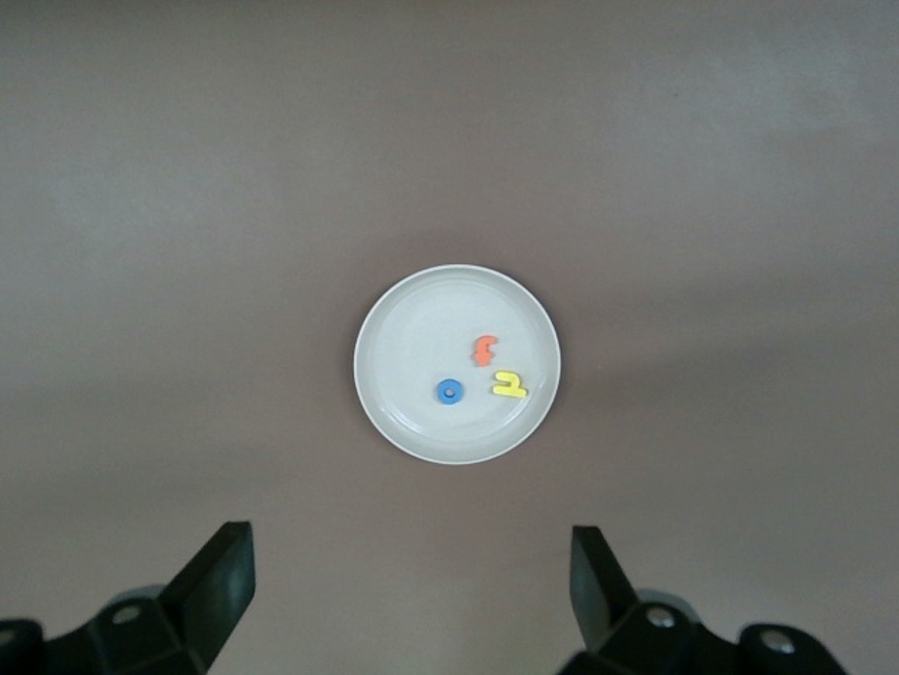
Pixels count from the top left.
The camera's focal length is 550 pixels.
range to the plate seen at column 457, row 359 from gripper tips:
0.379 m
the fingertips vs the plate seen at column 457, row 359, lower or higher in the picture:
lower
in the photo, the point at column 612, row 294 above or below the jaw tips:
above
